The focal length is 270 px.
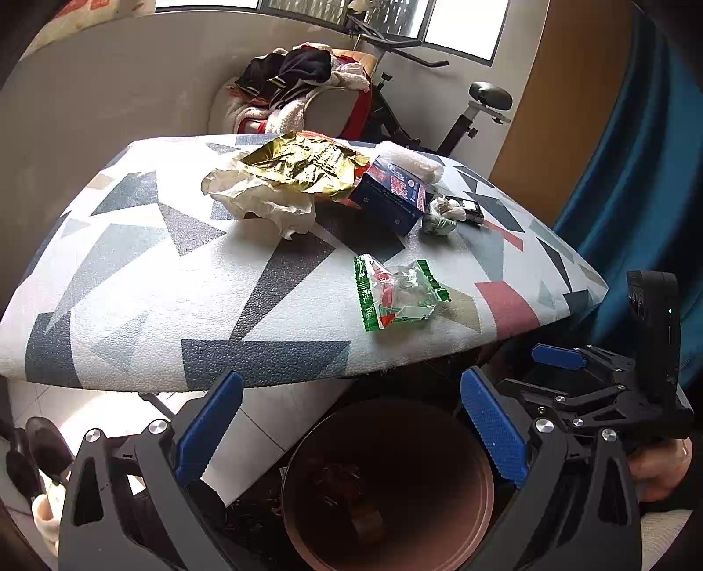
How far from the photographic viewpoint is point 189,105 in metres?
0.822

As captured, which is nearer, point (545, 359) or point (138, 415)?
point (545, 359)

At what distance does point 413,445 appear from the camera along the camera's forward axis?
0.366 m

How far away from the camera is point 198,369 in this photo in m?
0.153

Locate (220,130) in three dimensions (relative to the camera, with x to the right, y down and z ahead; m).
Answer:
(-0.555, -0.700, 0.918)

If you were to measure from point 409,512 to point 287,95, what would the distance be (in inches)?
49.65

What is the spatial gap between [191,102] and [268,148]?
42.24 inches

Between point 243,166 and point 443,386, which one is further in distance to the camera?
point 443,386

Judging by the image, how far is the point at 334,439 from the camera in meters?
0.334

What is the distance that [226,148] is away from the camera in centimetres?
43.6

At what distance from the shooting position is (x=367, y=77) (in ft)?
2.904

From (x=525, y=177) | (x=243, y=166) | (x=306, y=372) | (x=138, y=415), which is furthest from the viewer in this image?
(x=525, y=177)

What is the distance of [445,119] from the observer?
119.3 cm

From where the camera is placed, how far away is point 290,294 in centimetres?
21.1

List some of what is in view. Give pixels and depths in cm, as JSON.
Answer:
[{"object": "tabletop", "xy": [132, 281], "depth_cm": 17.9}]

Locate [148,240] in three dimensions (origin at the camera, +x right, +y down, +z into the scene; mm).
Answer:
(-206, -54, 217)

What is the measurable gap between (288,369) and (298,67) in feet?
3.407
